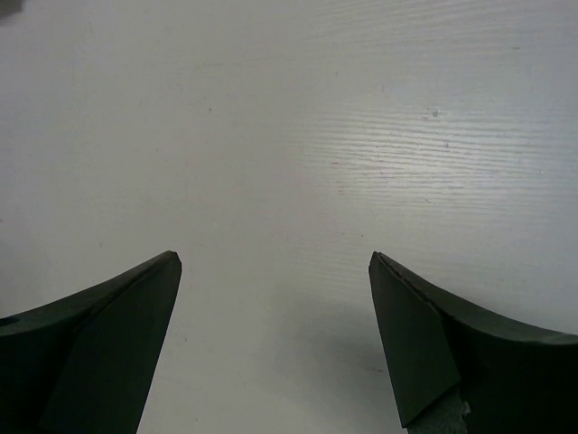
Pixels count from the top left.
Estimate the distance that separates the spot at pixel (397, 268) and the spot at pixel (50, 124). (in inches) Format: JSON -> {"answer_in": 18.2}
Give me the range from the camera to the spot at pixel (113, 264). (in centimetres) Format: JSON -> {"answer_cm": 36.2}
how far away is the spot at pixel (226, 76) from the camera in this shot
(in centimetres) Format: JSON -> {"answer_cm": 30.8}
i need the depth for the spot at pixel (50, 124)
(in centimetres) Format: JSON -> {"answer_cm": 42.2}
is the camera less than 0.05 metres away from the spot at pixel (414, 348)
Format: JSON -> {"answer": false}
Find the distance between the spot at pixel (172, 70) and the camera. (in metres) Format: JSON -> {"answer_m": 0.336}
